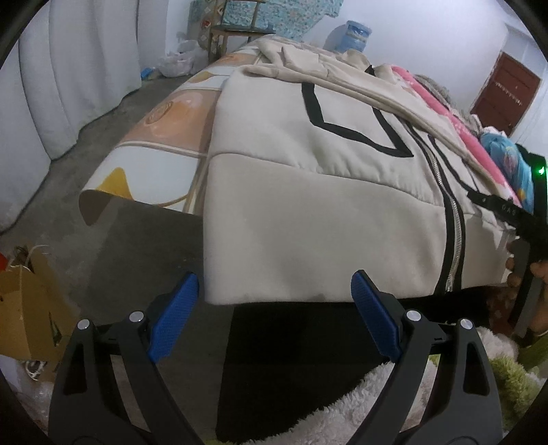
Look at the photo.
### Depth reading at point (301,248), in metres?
Its depth is about 0.120 m.

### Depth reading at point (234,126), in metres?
Its depth is about 0.138 m.

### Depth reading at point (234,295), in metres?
Its depth is about 0.103 m.

